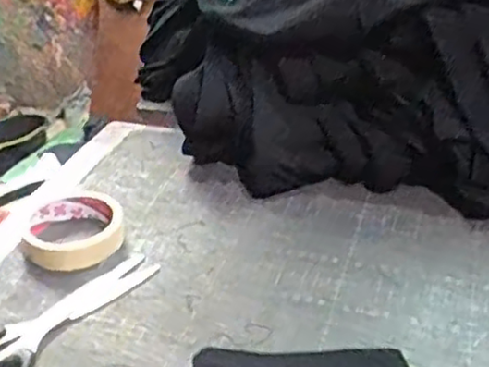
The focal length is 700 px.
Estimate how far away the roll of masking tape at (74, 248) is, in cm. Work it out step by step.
Edge pixels: (22, 236), (124, 236)
Real size ~ 9.3 cm
Size in the image = 124 - 22 = 102 px
Distance = focal length * real size / size in the image = 700 * 9.3 / 102 = 63.8 cm
